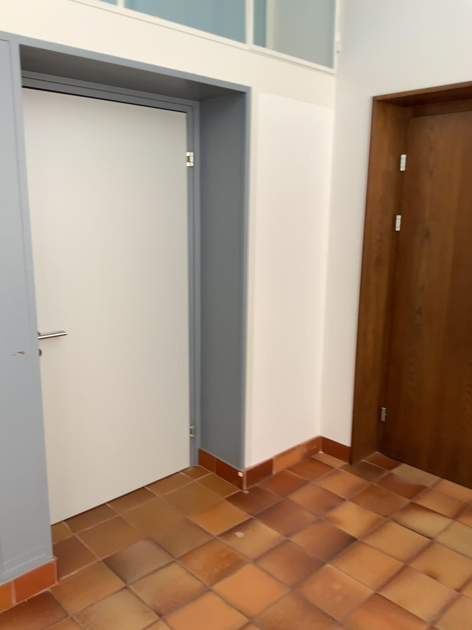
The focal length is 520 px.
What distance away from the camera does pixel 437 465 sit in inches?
123

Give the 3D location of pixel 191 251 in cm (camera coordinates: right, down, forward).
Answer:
(-25, -33, 300)

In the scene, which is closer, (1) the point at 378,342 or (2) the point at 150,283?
(2) the point at 150,283

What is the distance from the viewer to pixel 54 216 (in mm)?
2432

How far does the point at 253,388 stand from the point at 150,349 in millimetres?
635

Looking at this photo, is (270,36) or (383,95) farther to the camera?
(270,36)

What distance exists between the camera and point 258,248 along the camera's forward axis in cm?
287

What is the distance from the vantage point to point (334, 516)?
108 inches

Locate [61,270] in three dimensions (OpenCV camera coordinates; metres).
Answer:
(-0.83, -0.18, 2.50)

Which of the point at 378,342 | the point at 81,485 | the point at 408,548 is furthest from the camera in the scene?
the point at 378,342

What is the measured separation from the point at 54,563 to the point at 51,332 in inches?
41.3

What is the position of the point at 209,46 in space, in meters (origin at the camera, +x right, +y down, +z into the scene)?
(-0.12, -1.22, 2.43)

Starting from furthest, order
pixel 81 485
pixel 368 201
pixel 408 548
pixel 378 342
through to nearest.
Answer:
pixel 378 342
pixel 368 201
pixel 81 485
pixel 408 548

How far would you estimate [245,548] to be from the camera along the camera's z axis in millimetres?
2475

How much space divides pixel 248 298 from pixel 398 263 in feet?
3.33

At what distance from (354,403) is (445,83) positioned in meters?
1.87

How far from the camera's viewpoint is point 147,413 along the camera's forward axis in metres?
3.01

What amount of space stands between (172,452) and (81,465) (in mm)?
614

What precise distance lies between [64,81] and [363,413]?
2506 millimetres

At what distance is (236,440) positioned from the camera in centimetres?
305

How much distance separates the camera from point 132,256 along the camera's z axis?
2.78m

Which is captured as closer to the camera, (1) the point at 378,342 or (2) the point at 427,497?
(2) the point at 427,497

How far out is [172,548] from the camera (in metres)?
2.46
